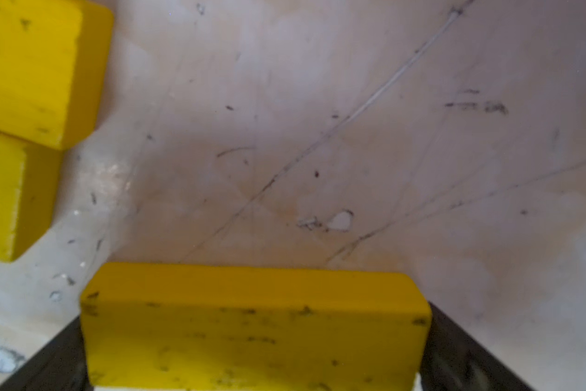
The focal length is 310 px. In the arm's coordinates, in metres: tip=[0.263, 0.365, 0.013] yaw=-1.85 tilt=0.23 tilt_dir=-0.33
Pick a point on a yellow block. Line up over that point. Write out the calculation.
Yellow block: at (252, 342)
Where the gripper would land: (250, 331)
Error right in the picture ≈ 0.001 m
Error up in the picture ≈ 0.008 m (measured parallel to the ground, though from here the point appears below the landing spot)
Picture right, in the arm's axes = (cos(yaw), sin(yaw)) = (cos(-1.85), sin(-1.85)) = (-0.276, -0.961)
Picture up, in the arm's axes = (-sin(yaw), cos(yaw)) = (0.961, -0.276)
Move = error right × picture right + error up × picture up = 0.001 × (-0.276, -0.961) + 0.008 × (0.961, -0.276) = (0.007, -0.003) m
Target = tip + move = (0.263, 0.365) + (0.007, -0.003) = (0.270, 0.362) m
Distance to move = √(0.007² + (-0.003)²) = 0.008 m
Lined up to begin with (within 0.02 m)? 0.008 < 0.02, so yes
